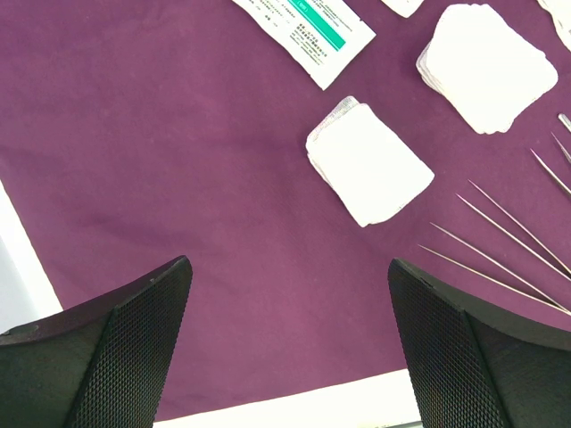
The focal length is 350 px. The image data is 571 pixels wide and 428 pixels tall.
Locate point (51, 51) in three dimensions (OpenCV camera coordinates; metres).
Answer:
(-0.169, -0.116, 0.242)

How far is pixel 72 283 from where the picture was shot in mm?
279

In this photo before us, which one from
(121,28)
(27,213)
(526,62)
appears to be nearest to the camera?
(526,62)

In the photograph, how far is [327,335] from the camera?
0.270 meters

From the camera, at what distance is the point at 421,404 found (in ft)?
0.365

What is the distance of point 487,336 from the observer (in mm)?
74

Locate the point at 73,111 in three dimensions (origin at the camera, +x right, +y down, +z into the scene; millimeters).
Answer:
(-158, -76, 249)

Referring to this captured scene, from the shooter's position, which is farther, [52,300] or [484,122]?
[52,300]

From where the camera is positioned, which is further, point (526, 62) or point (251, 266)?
point (251, 266)

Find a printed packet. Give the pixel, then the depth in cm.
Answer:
[308,27], 22.1 cm

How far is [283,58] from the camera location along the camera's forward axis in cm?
22.8

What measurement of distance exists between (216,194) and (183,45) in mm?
103

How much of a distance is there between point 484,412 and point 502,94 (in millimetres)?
191

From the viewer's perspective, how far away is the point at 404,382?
270mm

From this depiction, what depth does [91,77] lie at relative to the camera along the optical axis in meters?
0.242

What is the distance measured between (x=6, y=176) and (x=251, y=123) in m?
0.196

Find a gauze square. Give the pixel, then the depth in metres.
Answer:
(368, 160), 0.212 metres

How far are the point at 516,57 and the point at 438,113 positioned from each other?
0.050 meters

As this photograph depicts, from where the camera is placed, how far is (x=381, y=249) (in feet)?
0.825
